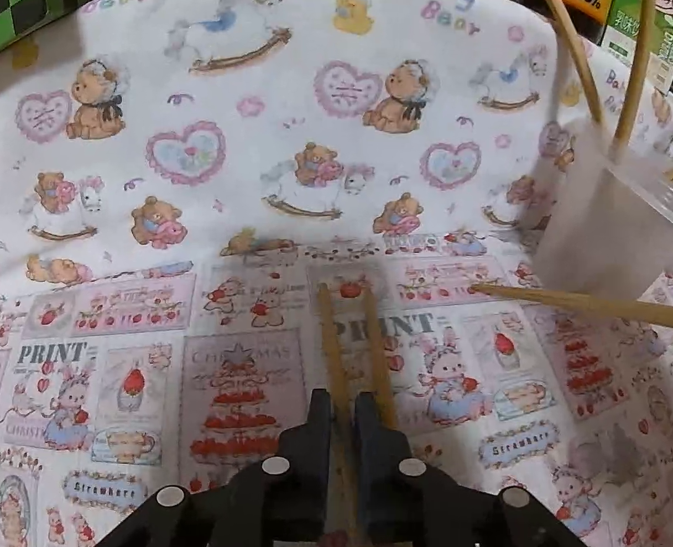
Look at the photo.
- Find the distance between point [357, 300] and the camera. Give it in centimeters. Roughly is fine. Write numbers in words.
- Seventeen centimetres.
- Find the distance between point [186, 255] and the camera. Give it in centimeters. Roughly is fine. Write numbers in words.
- Eighteen centimetres.
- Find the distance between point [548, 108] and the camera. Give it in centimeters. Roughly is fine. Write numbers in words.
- Fifteen centimetres.
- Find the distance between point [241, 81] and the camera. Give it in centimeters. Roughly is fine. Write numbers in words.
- Twelve centimetres.
